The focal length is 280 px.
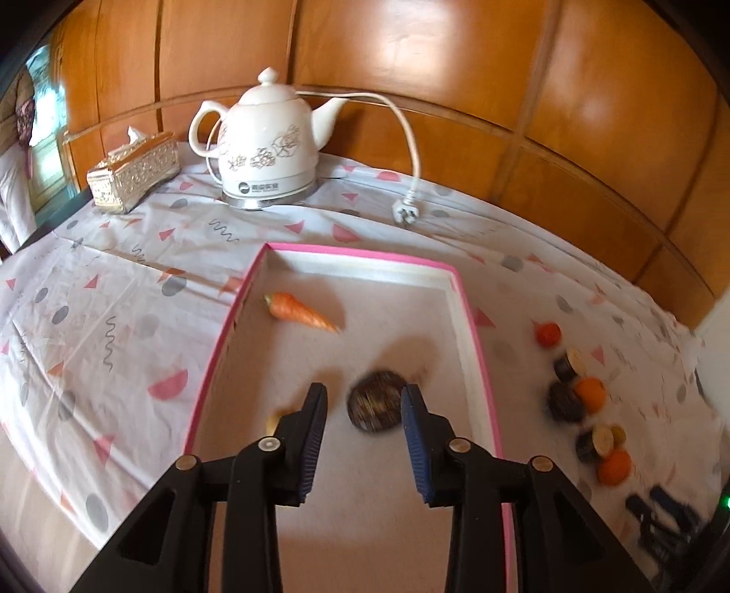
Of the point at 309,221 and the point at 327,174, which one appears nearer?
the point at 309,221

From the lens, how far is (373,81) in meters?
0.315

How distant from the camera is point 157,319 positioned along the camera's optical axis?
0.210m

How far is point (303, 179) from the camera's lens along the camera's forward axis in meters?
0.353

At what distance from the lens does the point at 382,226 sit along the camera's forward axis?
311mm

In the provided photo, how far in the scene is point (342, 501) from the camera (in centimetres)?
14.3

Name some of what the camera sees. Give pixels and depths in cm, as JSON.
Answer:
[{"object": "pink-rimmed box", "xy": [470, 329], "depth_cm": 21.2}, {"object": "dark round fruit", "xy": [377, 400], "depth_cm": 16.6}]

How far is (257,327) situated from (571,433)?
11.79 inches

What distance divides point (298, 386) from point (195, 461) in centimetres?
12.6

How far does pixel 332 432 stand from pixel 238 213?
0.301 metres

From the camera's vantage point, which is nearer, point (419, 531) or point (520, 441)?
point (419, 531)

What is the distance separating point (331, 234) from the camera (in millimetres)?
303

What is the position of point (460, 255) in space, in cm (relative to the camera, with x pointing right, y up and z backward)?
(11.5, 7.3, -31.0)

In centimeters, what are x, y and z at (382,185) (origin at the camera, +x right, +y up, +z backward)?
(3.1, 20.8, -40.7)

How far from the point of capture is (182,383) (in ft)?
0.580

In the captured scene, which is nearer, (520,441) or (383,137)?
(520,441)

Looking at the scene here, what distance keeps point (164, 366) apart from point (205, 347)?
40 mm

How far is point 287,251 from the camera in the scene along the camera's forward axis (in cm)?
25.1
